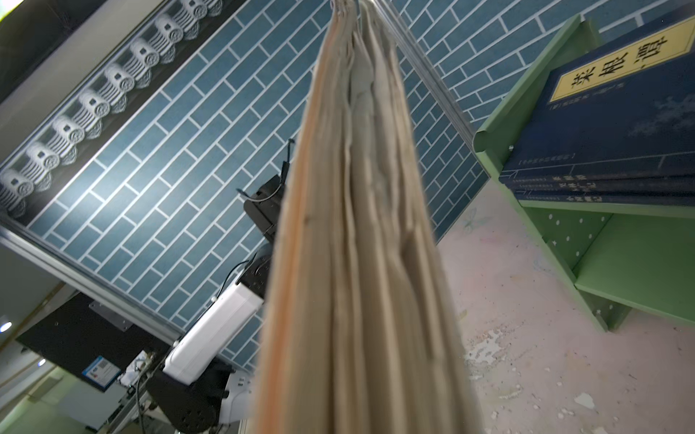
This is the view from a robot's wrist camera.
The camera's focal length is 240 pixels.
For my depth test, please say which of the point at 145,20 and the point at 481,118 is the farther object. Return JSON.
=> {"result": "point at 481,118"}
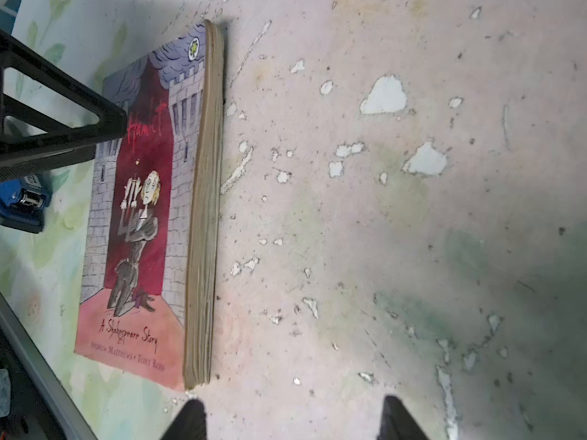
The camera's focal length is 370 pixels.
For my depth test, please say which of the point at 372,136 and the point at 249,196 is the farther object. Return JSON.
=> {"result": "point at 249,196"}
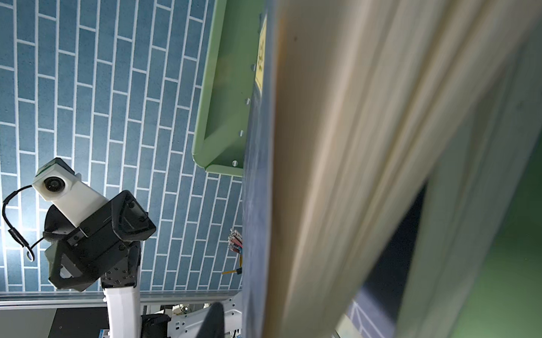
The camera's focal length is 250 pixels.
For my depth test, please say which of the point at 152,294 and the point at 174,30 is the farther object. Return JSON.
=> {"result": "point at 152,294"}
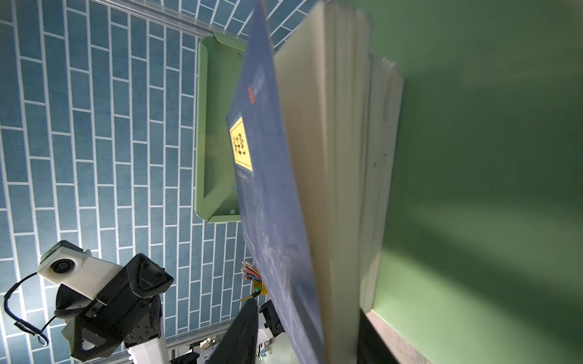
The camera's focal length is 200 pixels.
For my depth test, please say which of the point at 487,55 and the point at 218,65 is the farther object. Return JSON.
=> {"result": "point at 218,65"}
